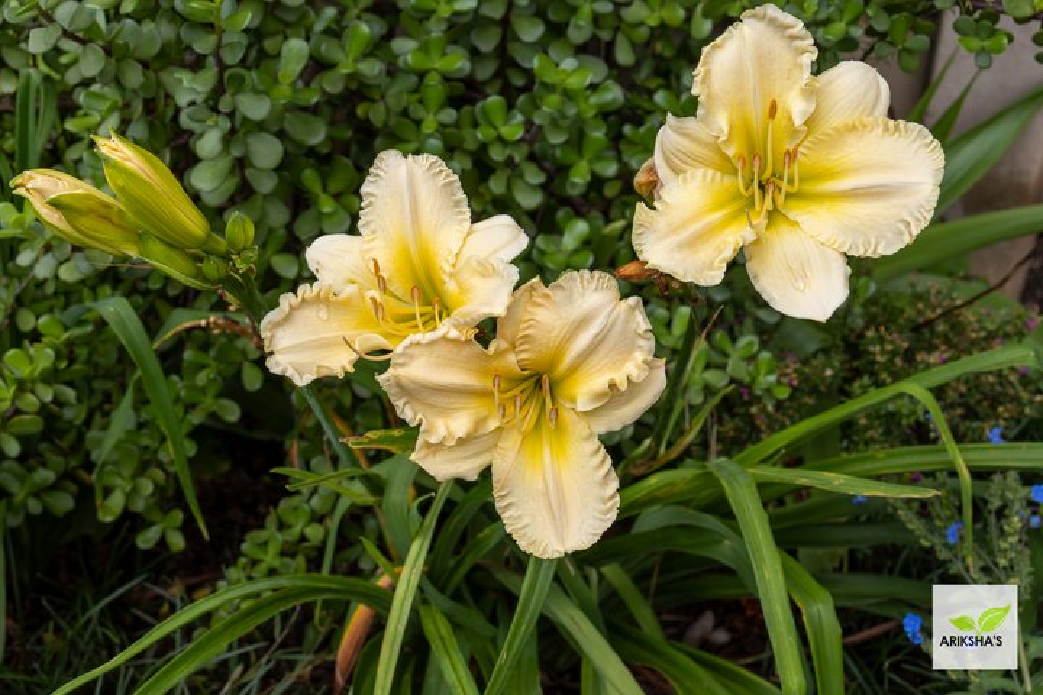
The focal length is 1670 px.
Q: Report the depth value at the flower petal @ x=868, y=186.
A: 68.1 centimetres
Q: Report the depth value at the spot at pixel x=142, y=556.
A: 99.3 centimetres
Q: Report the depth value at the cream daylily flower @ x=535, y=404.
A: 68.9 centimetres
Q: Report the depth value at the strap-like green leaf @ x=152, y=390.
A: 80.3 centimetres
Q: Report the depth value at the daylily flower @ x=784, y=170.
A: 69.1 centimetres
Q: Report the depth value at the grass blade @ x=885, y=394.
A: 77.6 centimetres
